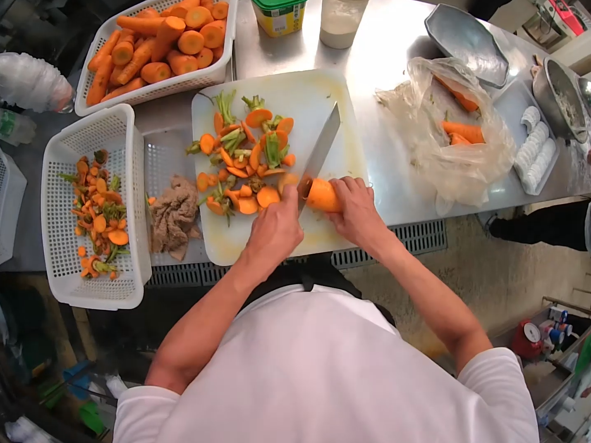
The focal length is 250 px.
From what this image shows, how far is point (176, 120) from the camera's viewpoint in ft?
1.685

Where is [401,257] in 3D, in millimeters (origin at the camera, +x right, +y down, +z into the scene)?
(166, 55, 369)

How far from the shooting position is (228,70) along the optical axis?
0.530 metres

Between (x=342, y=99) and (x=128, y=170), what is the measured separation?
0.459 meters

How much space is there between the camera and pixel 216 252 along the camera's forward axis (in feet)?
1.618

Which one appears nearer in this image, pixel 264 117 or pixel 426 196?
pixel 264 117

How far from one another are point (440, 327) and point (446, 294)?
55 mm

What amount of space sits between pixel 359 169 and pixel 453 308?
31.8 cm

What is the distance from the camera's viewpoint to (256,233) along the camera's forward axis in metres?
0.372

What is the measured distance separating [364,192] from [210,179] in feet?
0.968

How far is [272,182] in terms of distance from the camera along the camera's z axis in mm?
499

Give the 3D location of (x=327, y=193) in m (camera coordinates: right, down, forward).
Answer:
(0.056, -0.049, 0.441)

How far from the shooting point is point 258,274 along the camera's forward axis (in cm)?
34.9

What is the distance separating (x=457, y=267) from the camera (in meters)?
1.482

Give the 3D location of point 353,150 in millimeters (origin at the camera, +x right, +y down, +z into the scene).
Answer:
(119, -146, 497)

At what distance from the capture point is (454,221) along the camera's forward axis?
4.818ft

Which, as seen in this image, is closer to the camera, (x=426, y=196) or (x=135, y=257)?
(x=135, y=257)

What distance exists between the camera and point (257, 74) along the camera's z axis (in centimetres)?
51.8

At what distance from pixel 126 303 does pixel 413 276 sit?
53.3cm

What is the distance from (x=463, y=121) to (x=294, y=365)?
2.217ft
